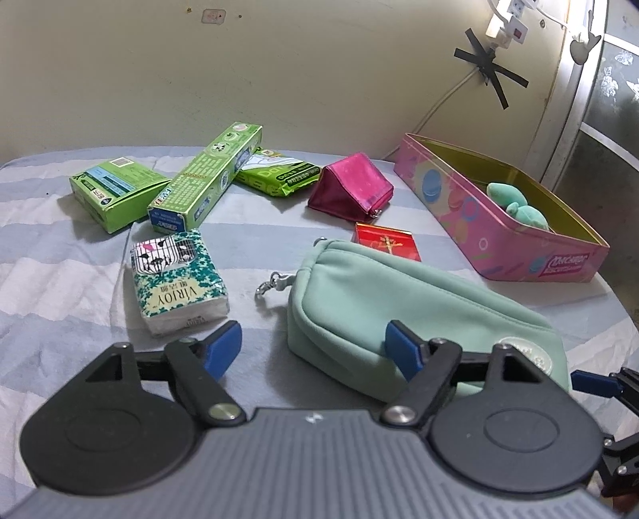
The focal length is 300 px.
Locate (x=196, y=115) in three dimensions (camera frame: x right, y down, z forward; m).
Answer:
(-0.179, -0.222, 0.390)

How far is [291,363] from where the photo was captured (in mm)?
174

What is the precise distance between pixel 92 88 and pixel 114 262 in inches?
13.08

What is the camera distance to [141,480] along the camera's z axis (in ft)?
0.12

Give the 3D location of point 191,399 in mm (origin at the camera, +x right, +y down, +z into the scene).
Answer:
(-31, 35, 66)

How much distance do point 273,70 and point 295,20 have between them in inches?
3.44

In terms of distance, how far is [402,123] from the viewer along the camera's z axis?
18.76 inches

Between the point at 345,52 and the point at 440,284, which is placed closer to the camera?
the point at 440,284

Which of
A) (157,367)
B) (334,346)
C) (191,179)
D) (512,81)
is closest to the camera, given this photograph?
(157,367)

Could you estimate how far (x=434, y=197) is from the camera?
0.36 meters

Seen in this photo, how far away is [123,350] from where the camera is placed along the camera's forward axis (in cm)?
8.2

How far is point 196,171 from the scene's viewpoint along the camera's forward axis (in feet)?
0.88

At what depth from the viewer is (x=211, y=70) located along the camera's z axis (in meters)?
0.35

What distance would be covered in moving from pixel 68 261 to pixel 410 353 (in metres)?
0.25

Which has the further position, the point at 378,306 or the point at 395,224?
the point at 395,224

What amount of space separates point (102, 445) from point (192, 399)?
27 millimetres

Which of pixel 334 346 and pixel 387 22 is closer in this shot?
pixel 334 346

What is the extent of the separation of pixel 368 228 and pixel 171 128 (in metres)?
0.34

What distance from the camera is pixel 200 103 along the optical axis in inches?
14.91

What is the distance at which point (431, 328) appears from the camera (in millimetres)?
161

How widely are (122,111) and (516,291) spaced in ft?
1.91

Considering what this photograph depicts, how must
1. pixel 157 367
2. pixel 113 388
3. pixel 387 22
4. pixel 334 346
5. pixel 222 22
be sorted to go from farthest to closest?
pixel 387 22 → pixel 222 22 → pixel 334 346 → pixel 157 367 → pixel 113 388

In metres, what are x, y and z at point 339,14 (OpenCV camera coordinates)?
(0.038, -0.369, 0.330)
